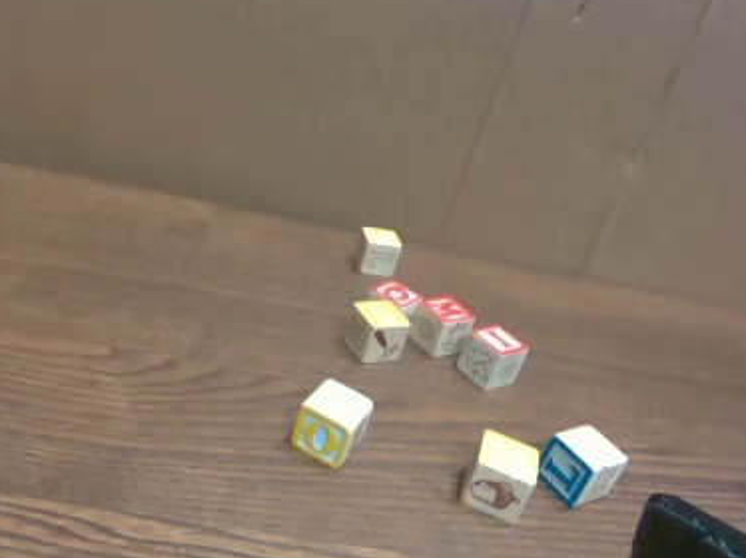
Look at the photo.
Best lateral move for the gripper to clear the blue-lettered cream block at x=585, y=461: left.
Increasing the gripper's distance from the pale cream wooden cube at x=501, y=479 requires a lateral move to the left.
